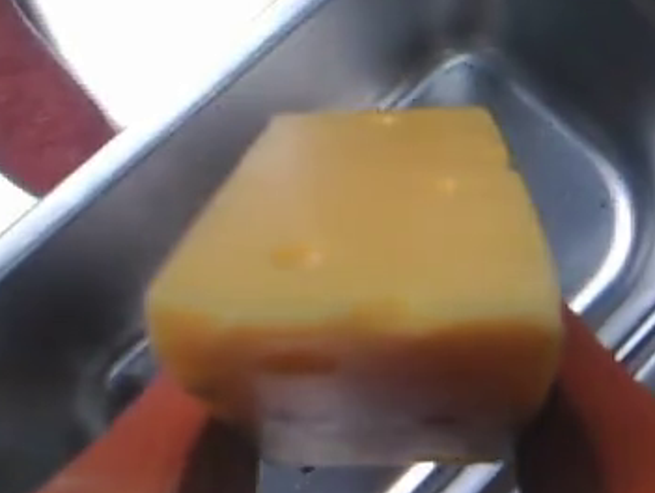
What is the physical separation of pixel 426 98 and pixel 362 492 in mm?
87

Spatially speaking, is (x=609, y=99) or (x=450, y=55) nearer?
(x=609, y=99)

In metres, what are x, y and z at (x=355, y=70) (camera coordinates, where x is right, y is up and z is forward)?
(0.006, 0.038, 0.198)

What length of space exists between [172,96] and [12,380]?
0.065 metres

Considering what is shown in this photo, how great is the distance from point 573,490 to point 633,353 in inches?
1.91

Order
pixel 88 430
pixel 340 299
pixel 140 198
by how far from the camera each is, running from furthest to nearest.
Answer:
pixel 88 430, pixel 140 198, pixel 340 299

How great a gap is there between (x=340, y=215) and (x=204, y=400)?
21mm

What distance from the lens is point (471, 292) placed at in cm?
7.5

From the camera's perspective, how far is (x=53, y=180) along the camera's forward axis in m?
0.202

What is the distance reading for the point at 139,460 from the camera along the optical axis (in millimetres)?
87

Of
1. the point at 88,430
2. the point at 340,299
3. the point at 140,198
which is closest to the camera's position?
the point at 340,299

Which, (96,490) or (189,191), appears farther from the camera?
(189,191)

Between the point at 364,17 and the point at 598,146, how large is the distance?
6.1 centimetres

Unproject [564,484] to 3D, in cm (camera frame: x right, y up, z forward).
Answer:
(2.4, -2.4, 9.8)

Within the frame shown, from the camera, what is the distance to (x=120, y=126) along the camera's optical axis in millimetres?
219

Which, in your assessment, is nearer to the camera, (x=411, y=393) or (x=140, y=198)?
(x=411, y=393)

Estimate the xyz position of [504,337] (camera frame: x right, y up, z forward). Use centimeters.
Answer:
(1.4, -0.7, 7.5)

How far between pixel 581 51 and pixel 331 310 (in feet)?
0.421

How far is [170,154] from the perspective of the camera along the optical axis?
174 millimetres

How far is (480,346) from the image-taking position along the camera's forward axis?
76 millimetres

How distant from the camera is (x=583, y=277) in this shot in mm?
196

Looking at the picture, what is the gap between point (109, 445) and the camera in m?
0.090

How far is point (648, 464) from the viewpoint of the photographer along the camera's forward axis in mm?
81
